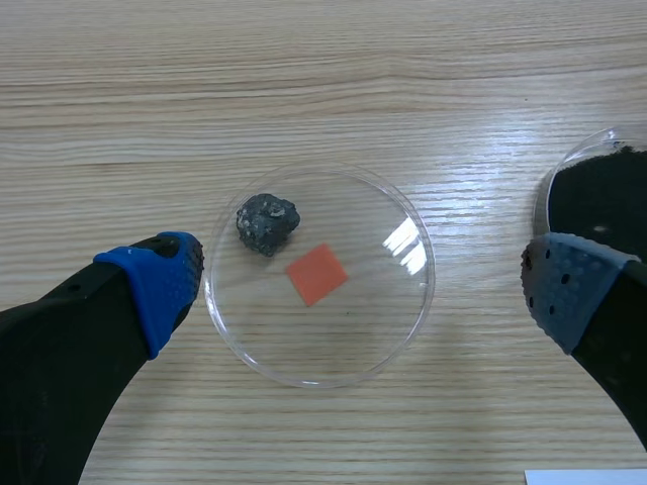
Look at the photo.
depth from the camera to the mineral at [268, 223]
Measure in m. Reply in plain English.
Along the camera's viewing axis, the mineral at [268, 223] is 0.154 metres out.
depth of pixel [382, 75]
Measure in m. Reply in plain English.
Along the camera's viewing axis, pixel [382, 75] is 0.194 metres out.
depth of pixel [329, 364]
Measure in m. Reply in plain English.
Along the camera's viewing axis, pixel [329, 364] is 0.159 metres out.
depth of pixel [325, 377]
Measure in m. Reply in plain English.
Along the camera's viewing axis, pixel [325, 377] is 0.157 metres out.
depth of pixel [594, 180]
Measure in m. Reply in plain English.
Along the camera's viewing axis, pixel [594, 180] is 0.172 metres out.
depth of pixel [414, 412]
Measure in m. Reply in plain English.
Along the camera's viewing axis, pixel [414, 412] is 0.153 metres out.
